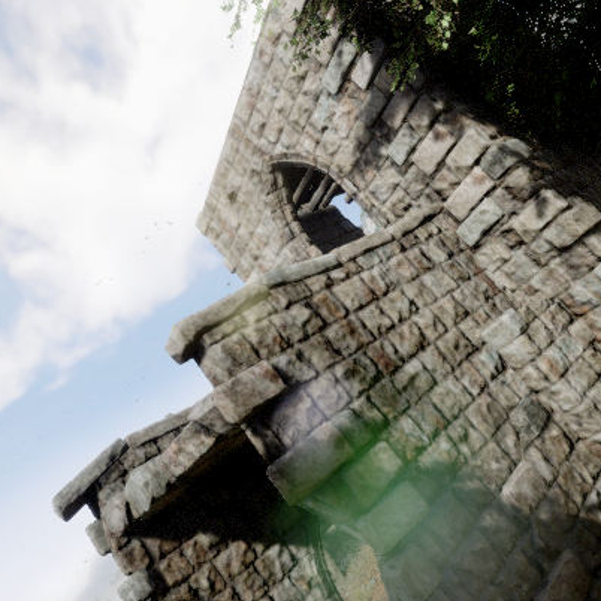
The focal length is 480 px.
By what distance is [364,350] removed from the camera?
5396mm

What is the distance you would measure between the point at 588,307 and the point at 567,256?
75cm

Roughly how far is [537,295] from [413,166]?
8.85 ft

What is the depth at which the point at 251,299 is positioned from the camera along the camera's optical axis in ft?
16.9

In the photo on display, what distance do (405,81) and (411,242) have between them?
7.90 feet

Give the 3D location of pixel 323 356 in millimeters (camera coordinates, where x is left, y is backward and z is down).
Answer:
(-235, -5095, 621)

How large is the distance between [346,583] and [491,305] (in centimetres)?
1125

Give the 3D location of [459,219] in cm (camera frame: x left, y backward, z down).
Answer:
(-237, -753, -117)

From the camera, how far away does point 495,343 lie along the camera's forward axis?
6.35 metres

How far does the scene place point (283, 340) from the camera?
500cm

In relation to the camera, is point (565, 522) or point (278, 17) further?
point (278, 17)

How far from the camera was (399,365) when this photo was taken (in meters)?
5.49

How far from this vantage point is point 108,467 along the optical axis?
21.1 feet

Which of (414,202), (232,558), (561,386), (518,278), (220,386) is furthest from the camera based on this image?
(414,202)

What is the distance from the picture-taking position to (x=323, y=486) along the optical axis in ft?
13.6

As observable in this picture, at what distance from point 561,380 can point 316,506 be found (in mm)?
3632

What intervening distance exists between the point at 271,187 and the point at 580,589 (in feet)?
27.0

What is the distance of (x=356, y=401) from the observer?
4904 millimetres

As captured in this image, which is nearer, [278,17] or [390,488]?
[390,488]

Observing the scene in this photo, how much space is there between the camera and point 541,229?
6.83 metres

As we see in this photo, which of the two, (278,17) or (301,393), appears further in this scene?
(278,17)

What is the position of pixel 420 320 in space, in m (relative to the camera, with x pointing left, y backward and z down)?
(-1.50, -6.13, 0.29)

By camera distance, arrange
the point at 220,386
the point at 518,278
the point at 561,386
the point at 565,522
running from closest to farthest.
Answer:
the point at 220,386 < the point at 565,522 < the point at 561,386 < the point at 518,278
